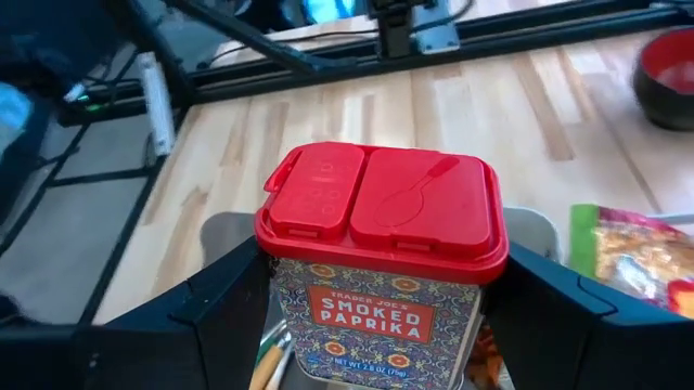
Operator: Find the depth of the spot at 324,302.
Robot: The depth is 4.0 in.
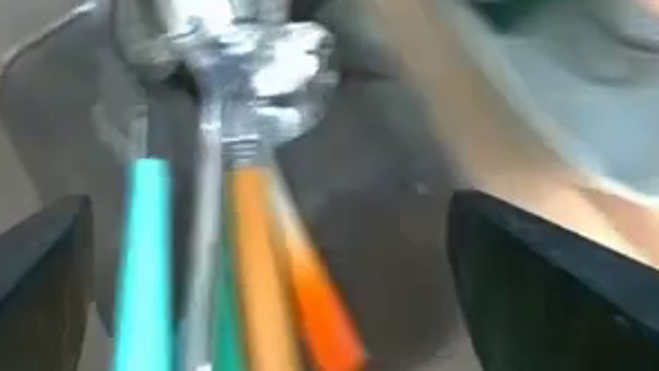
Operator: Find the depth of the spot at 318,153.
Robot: The depth is 10.6 in.
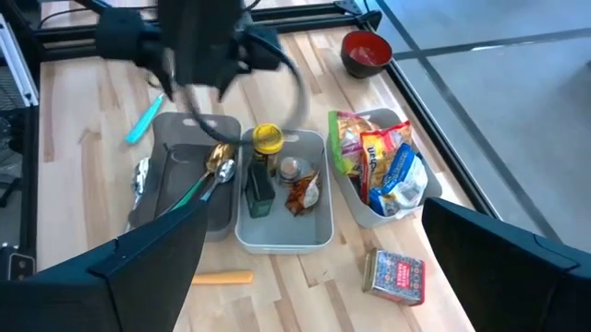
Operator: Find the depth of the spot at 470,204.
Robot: The depth is 22.7 in.
